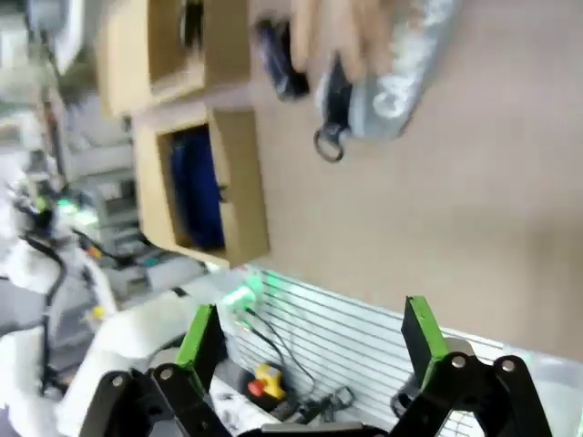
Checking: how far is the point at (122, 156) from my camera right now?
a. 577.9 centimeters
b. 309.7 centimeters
b.
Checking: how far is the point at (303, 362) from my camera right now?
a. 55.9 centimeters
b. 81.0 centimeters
b.
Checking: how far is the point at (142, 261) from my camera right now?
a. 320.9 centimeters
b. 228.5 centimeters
b.
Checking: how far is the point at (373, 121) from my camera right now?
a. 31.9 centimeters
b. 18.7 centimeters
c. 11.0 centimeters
a.
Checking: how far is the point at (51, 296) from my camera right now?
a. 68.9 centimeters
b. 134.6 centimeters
a.
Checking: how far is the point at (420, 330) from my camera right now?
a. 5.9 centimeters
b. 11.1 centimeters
b.
